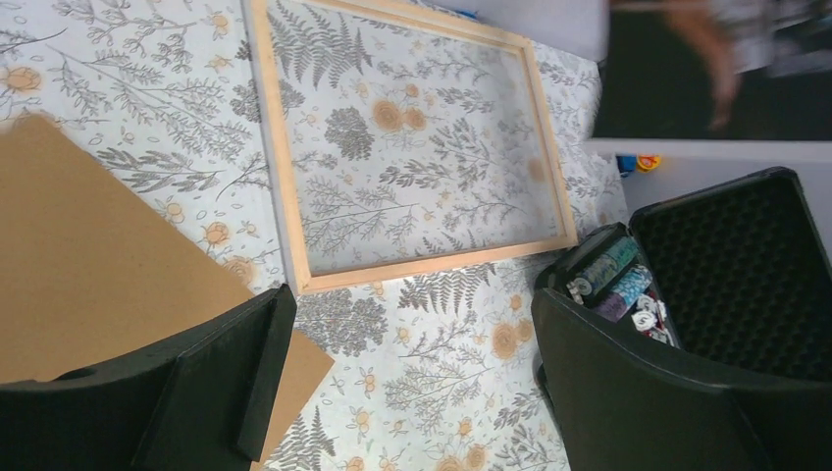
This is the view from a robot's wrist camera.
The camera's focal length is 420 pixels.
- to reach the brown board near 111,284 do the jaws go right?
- No
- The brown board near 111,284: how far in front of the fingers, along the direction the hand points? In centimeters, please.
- 9.4 centimeters
